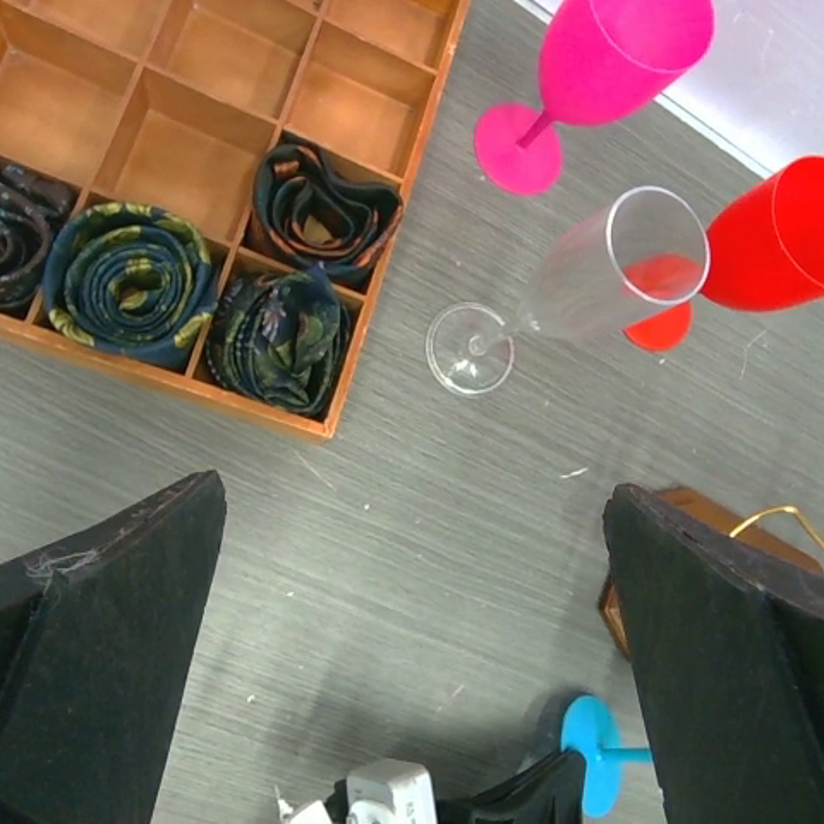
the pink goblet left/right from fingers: 101 millimeters right.
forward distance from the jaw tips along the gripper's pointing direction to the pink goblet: 292 millimeters.
